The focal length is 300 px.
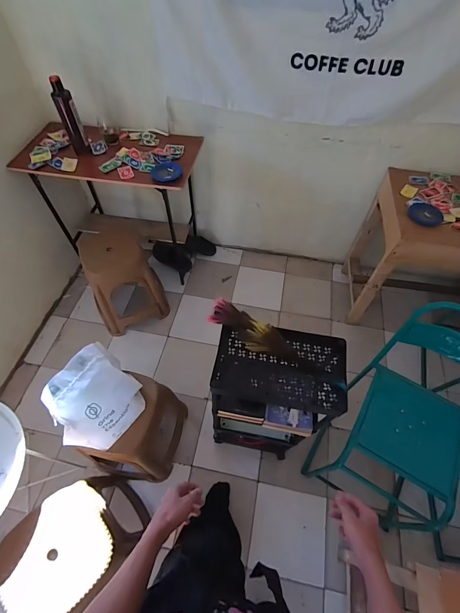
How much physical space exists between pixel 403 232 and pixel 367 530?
1.033 meters

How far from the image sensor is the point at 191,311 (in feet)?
5.605

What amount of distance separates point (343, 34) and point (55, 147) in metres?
1.260

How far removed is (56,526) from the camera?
0.857m

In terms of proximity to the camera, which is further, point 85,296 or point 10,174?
point 85,296

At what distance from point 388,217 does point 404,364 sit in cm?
76.0

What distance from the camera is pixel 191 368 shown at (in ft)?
5.232

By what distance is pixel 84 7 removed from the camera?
1.127 meters

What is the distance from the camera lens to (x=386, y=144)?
136.1 centimetres

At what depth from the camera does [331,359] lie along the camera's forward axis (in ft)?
2.618

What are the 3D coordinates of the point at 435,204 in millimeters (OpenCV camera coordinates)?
(850, -424, 1259)

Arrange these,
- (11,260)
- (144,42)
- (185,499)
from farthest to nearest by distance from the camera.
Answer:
(11,260) → (144,42) → (185,499)

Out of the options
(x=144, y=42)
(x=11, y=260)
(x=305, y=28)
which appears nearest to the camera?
(x=305, y=28)

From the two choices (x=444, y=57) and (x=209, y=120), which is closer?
(x=444, y=57)

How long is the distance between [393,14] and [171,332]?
155.4 centimetres

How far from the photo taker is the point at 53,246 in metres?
1.698

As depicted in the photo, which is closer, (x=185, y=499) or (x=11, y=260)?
(x=185, y=499)

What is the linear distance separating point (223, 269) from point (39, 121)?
46.72 inches

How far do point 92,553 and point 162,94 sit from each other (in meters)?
1.682

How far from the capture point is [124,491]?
123.2 cm

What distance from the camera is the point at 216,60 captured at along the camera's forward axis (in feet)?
3.937

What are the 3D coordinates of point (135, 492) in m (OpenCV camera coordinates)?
(-0.384, 0.757, 1.237)

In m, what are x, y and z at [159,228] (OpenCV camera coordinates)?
(-0.416, -0.455, 1.784)
